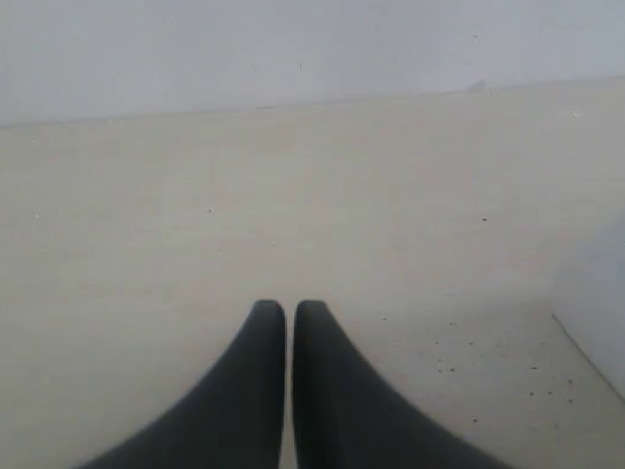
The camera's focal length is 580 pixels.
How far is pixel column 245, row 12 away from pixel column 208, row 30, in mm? approximately 44 millimeters
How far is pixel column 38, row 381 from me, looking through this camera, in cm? approximately 34.2 centimeters
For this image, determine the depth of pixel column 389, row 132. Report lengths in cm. approximately 60.5 centimeters
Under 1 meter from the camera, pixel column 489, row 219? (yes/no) yes
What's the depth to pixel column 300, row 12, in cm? approximately 62.7 centimeters
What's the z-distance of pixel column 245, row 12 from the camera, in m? approximately 0.617 meters
